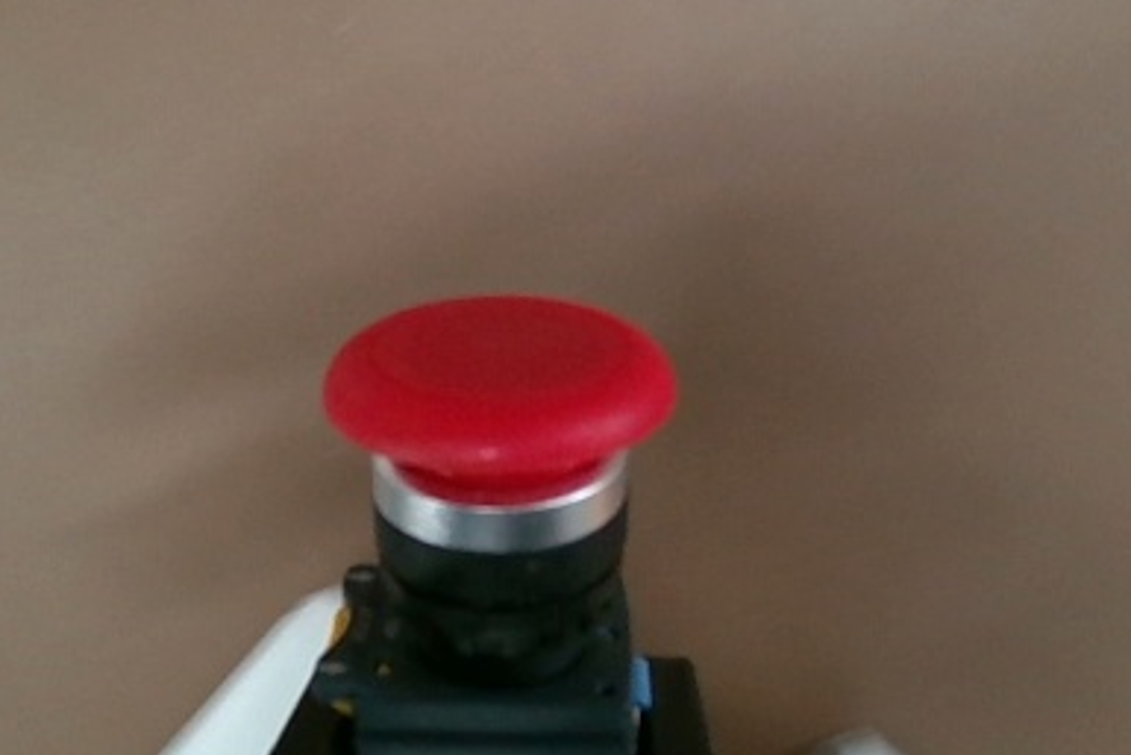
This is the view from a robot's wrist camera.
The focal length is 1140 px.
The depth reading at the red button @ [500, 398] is 12.3 cm.
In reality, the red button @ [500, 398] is 3.9 cm wide.
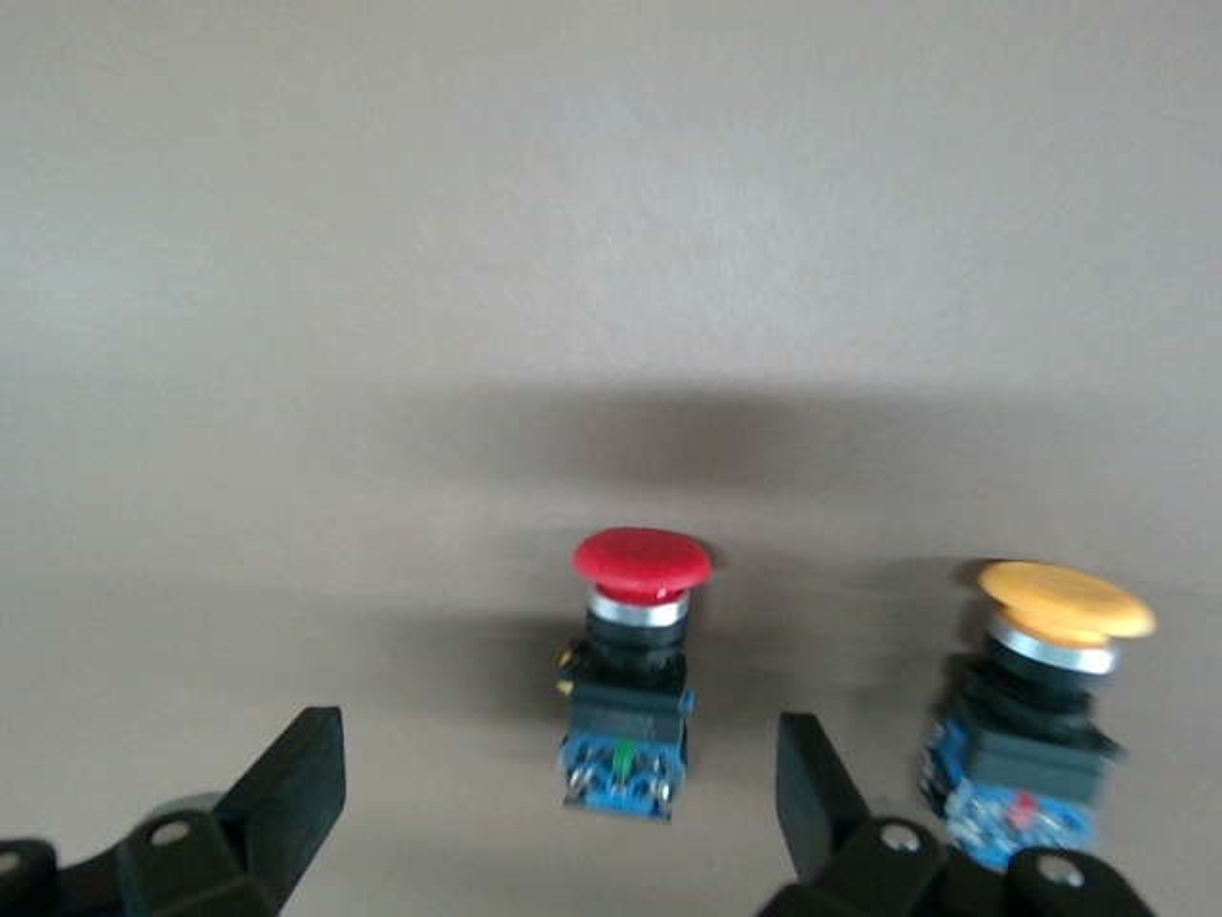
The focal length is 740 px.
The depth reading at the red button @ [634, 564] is 20.1 cm.
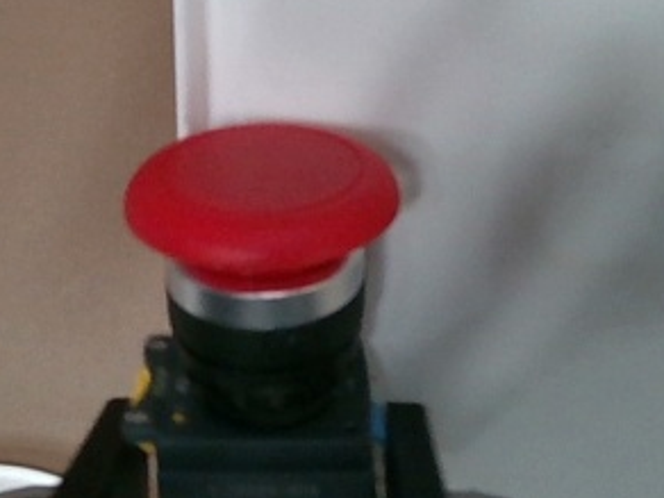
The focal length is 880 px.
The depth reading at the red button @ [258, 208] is 12.1 cm.
